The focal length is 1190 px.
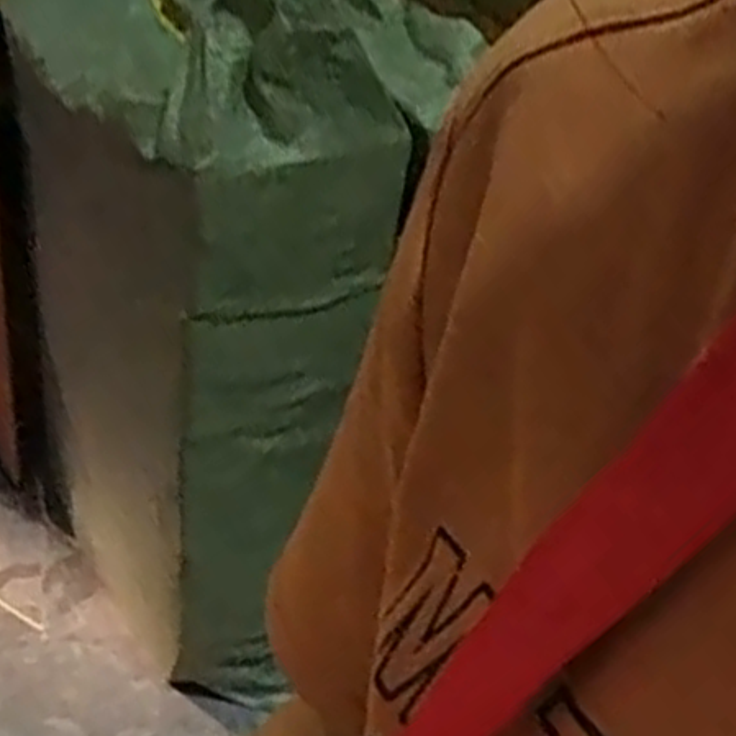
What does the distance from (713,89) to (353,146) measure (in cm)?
102.1

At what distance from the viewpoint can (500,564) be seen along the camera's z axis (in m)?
0.208

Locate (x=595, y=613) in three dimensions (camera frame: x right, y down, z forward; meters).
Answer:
(0.034, 0.037, 0.178)

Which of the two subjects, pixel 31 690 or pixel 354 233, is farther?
pixel 31 690

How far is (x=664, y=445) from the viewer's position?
0.181m

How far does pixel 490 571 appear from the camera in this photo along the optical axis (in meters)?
0.209

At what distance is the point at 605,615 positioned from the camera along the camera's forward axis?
17.7cm

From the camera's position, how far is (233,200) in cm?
115.1

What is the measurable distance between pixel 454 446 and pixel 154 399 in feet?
4.252

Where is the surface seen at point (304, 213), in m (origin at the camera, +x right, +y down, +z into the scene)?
(-0.065, -0.153, 1.212)

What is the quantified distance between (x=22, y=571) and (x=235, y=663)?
1.457 feet

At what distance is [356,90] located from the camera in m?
1.179

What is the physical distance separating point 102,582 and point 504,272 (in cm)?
171.7

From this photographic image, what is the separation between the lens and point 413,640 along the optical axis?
0.708 ft

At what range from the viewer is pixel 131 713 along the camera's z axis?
166.5 centimetres

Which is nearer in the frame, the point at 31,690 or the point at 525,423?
the point at 525,423

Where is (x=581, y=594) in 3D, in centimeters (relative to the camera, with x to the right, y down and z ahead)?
(3.3, 3.5, 18.2)

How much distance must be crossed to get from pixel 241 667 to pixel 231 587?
0.580ft

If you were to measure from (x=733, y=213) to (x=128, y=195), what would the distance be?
42.77 inches

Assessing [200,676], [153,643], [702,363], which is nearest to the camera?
[702,363]

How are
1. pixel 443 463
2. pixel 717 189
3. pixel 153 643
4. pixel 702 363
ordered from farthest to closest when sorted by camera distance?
pixel 153 643
pixel 443 463
pixel 717 189
pixel 702 363

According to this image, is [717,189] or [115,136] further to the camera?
[115,136]

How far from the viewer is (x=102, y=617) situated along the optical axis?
5.826ft
